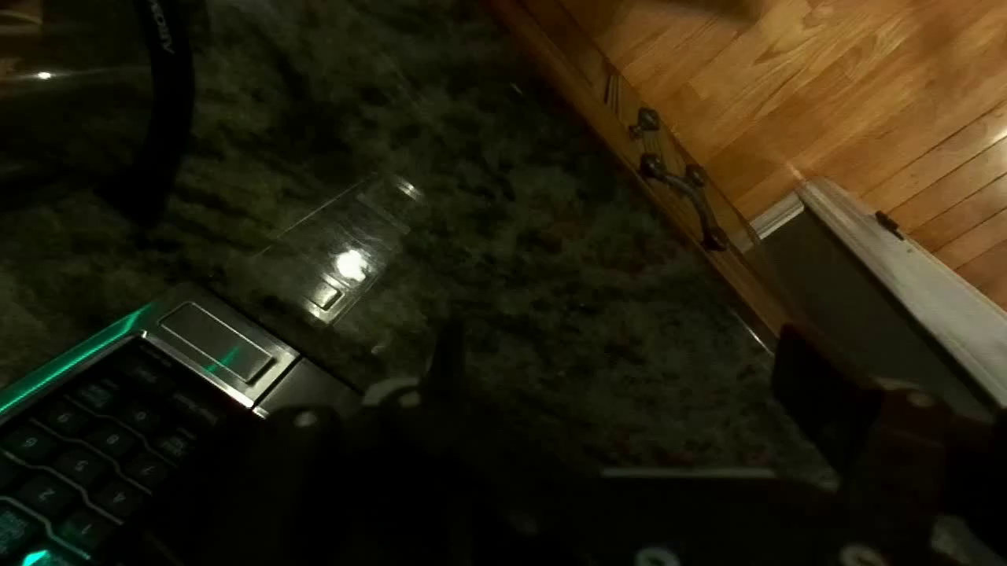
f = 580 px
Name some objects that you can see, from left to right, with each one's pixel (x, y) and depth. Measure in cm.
- black keypad device: [82, 461], 26.0 cm
- black strap: [141, 192], 37.0 cm

